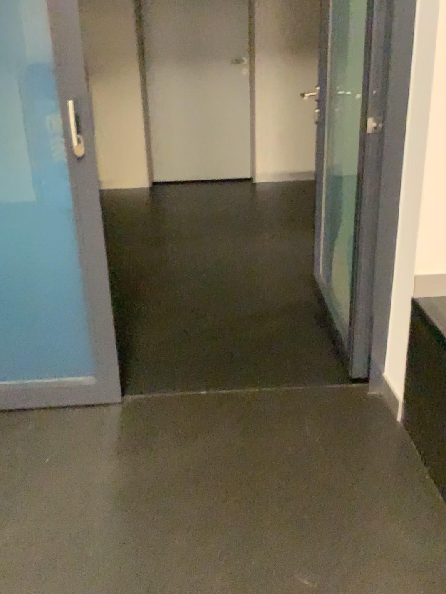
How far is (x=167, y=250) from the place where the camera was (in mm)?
4272

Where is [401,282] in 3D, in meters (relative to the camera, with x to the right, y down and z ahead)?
(0.58, -0.05, 2.19)

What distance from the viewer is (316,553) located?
1.84 m

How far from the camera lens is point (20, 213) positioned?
2285 millimetres

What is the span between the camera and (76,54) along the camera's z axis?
204cm

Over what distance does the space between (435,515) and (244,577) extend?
0.60m

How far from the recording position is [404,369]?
2.25 meters

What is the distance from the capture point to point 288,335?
122 inches

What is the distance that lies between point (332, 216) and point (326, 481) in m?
1.45

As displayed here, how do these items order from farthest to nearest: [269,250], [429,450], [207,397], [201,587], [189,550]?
[269,250], [207,397], [429,450], [189,550], [201,587]

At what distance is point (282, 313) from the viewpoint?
11.0ft

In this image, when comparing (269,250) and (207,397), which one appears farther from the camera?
(269,250)

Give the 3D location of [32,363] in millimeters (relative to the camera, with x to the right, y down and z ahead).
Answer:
(-756, 263, 2658)

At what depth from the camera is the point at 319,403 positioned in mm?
2524

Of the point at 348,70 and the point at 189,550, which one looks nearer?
the point at 189,550

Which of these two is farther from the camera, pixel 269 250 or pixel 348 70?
pixel 269 250

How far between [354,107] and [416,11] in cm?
106

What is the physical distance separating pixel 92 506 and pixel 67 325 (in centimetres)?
70

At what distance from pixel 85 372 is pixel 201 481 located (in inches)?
26.8

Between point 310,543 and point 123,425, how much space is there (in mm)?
845

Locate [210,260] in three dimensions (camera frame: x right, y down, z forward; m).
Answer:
(-0.08, -0.23, 4.11)

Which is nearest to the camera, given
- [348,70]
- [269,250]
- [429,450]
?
[429,450]

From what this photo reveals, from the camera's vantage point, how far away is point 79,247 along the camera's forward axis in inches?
90.6
